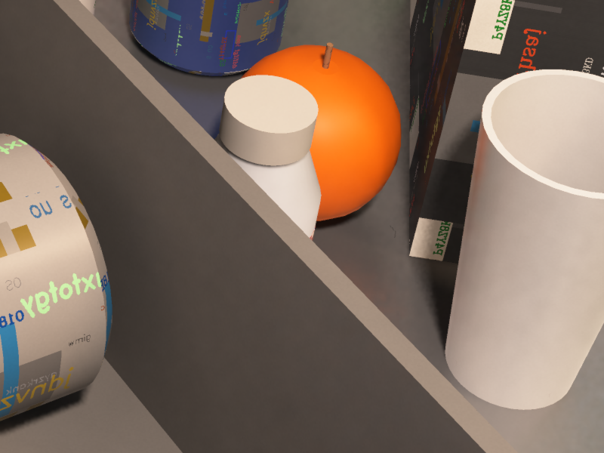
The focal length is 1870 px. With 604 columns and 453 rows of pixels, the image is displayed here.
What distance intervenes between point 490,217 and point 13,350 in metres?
0.163

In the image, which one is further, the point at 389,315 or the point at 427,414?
the point at 389,315

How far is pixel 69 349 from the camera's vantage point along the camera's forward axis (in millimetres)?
579

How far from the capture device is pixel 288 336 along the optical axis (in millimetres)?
543

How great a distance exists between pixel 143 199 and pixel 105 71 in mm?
42

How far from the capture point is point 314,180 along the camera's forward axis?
60.5cm

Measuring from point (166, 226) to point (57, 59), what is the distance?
72mm

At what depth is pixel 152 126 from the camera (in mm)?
572

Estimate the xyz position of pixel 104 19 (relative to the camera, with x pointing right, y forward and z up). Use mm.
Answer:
(-85, 805, 89)

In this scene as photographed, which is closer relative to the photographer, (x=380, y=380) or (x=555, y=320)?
(x=380, y=380)

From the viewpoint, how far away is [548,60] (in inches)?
25.82

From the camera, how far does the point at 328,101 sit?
2.246ft

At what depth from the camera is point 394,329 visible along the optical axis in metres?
0.509

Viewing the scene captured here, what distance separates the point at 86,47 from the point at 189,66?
0.186 metres

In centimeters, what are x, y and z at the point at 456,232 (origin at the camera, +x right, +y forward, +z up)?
(5.9, 70.9, -0.2)

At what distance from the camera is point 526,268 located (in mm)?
616

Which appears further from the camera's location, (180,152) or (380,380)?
(180,152)
